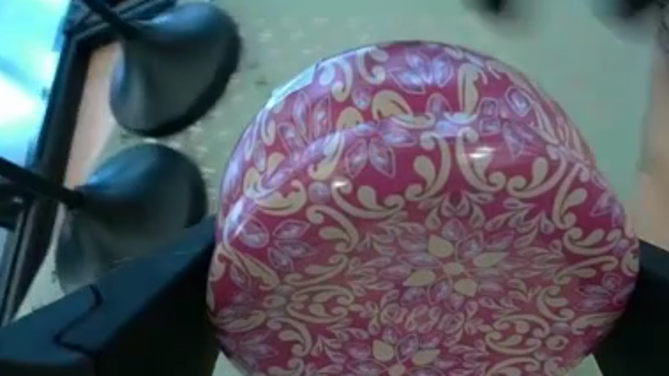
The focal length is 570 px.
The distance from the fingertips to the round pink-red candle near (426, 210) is 3.7 cm.
